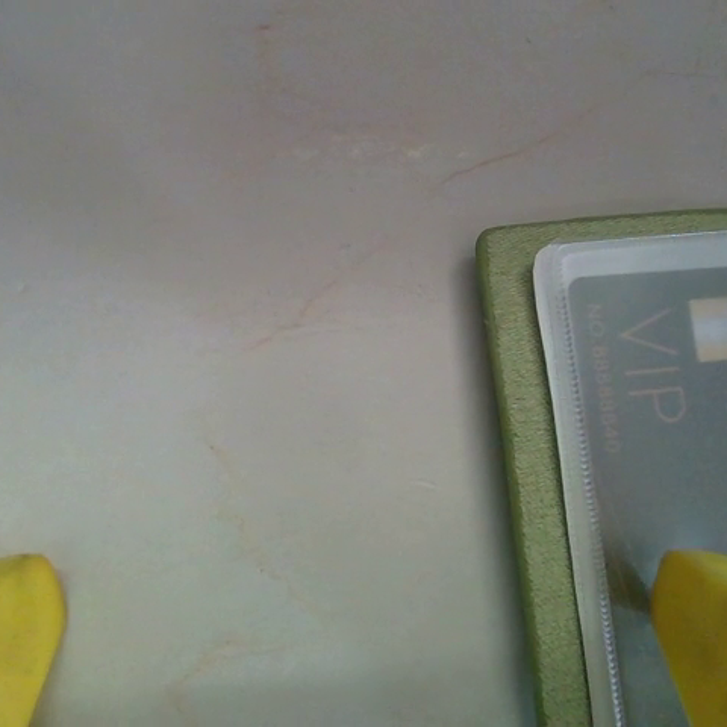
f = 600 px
- the grey card at pixel (x=705, y=393) offset left or right of the jaws: 6.1 cm to the right
- Own-frame vertical gripper shift toward the grey card at pixel (x=705, y=393): up
- depth reading for the grey card at pixel (x=705, y=393): 10.3 cm
